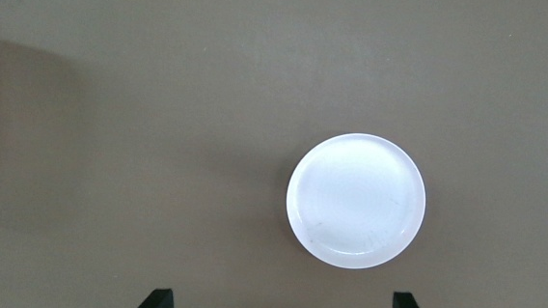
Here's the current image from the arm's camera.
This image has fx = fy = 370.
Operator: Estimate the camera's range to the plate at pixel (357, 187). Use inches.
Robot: 20.0 inches
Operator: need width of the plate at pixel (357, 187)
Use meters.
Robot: 0.185 meters
